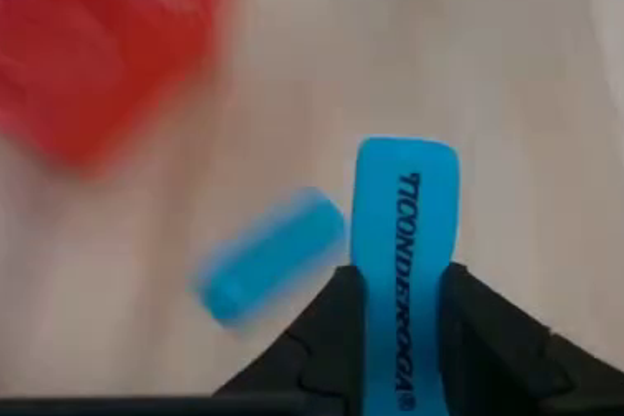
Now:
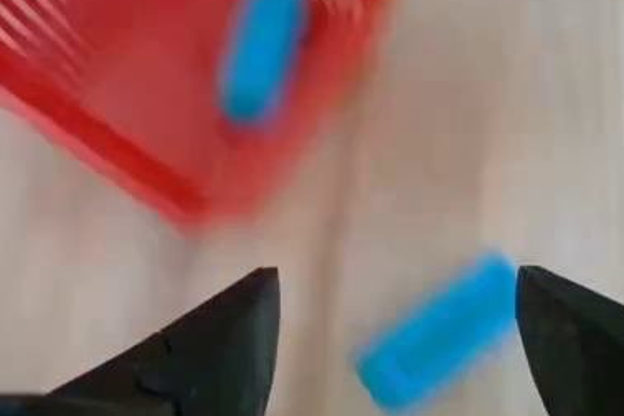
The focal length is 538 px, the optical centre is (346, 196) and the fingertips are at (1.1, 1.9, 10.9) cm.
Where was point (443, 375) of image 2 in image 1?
[272, 285]
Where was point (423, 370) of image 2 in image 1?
[256, 283]
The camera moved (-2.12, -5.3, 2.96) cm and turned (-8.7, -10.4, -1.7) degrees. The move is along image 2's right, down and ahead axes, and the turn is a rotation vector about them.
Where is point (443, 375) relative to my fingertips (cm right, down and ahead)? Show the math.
Match in image 1: (272, 285)
Lens distortion: small
With the camera's turn undone = (272, 285) rotated by (8.7, 10.4, 1.7) degrees = (369, 201)
Disparity in y = 201 - 375 = -174 px
Pixels from centre = 201 - 196 = 5 px
Depth = (focal length * move down - pixels from centre * move ahead) / disparity = (538 * (-5.3) - 5 * 2.96) / (-174) = (-2851.4 - 14.8) / (-174) = -2866.2 / (-174) = 16.5 cm
Right of the camera = (x - centre x) * depth / focal length = (443 - 346) * 16.5 / 538 = 3.0 cm
Down from the camera = (y - centre y) * depth / focal length = (375 - 196) * 16.5 / 538 = 5.5 cm
From the fingertips = (right, down, depth) - fingertips = (3.0, 5.5, 16.5) - (1.1, 1.9, 10.9) = (1.9, 3.6, 5.6) cm
Between the fingers? no
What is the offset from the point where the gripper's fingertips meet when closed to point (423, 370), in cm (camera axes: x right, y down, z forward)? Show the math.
Match in image 1: (256, 283)
Lens distortion: small
With the camera's turn undone = (256, 283) rotated by (8.7, 10.4, 1.7) degrees = (354, 199)
Disparity in y = 199 - 370 = -171 px
Pixels from centre = 199 - 196 = 3 px
Depth = (focal length * move down - pixels from centre * move ahead) / disparity = (538 * (-5.3) - 3 * 2.96) / (-171) = (-2851.4 - 8.88) / (-171) = -2860.28 / (-171) = 16.7 cm
Right of the camera = (x - centre x) * depth / focal length = (423 - 346) * 16.7 / 538 = 2.4 cm
Down from the camera = (y - centre y) * depth / focal length = (370 - 196) * 16.7 / 538 = 5.4 cm
From the fingertips = (right, down, depth) - fingertips = (2.4, 5.4, 16.7) - (1.1, 1.9, 10.9) = (1.3, 3.5, 5.8) cm
Between the fingers? no
